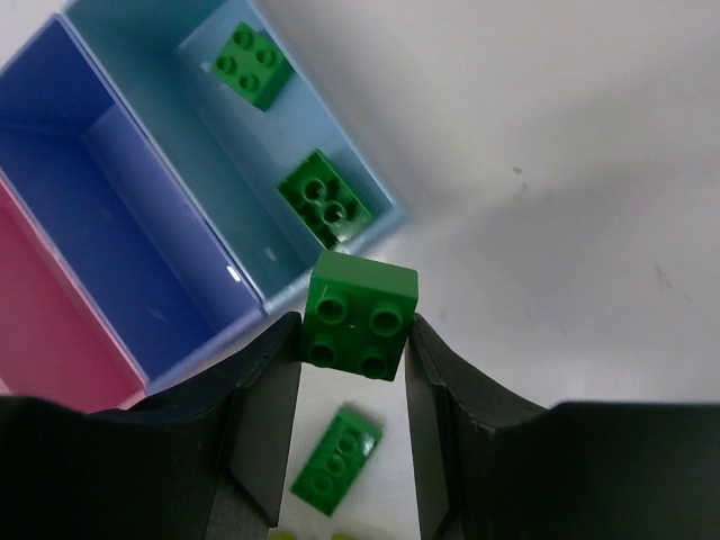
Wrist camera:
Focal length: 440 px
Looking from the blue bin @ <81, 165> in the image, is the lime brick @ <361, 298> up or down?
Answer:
Down
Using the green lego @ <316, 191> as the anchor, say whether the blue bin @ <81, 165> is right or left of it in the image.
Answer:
Left
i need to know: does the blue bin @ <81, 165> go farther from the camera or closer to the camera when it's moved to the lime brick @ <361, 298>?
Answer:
Closer
